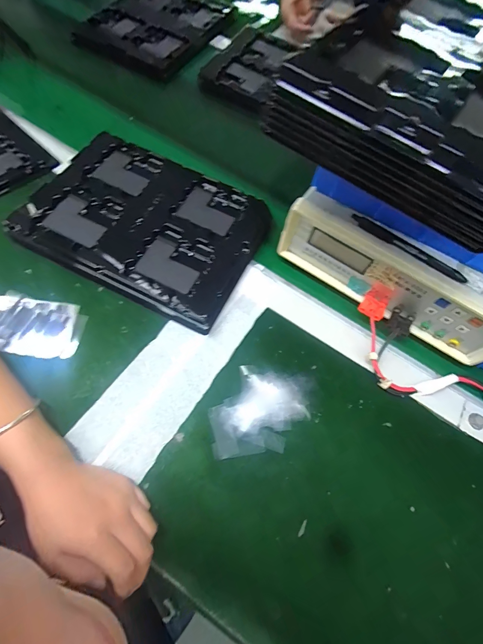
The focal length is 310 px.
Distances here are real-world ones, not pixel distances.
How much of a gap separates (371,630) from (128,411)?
0.31 meters

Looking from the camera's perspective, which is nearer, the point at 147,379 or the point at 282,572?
the point at 282,572

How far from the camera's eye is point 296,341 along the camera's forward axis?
1.309ft

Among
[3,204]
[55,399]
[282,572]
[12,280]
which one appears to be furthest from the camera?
[3,204]

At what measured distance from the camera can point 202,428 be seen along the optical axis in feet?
1.12

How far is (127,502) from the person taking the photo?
11.03 inches

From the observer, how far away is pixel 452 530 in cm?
32.5

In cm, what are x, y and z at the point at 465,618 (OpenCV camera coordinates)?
(21.2, 28.0, 29.1)

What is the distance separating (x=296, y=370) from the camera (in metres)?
0.38

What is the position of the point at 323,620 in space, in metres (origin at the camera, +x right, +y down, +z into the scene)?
(0.074, 0.271, 0.279)

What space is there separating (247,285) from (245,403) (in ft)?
0.52

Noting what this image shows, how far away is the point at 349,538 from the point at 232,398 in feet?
0.60

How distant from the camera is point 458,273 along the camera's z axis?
1.084 feet

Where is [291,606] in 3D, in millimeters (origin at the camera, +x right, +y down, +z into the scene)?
(45, 257, 278)

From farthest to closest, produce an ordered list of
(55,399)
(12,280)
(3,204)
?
1. (3,204)
2. (12,280)
3. (55,399)

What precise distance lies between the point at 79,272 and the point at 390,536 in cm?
46.7

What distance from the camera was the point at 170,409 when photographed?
347 millimetres

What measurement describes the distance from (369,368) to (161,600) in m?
0.45

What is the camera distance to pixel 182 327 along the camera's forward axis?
1.285ft

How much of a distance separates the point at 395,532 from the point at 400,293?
265 millimetres

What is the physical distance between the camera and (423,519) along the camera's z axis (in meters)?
0.33

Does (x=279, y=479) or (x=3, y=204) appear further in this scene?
(x=3, y=204)

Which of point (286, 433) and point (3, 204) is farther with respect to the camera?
point (3, 204)
